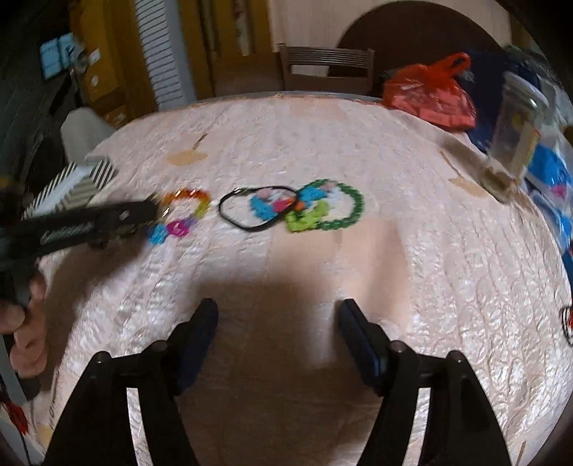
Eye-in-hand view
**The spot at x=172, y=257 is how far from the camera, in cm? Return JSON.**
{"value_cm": 15.8}

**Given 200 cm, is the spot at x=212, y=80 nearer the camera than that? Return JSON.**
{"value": true}

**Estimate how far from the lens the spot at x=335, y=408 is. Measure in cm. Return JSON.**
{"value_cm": 8.6}

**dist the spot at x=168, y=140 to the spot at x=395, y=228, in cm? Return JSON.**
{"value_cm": 38.8}

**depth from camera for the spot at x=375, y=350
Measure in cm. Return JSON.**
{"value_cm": 7.2}

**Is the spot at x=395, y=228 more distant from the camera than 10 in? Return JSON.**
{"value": false}

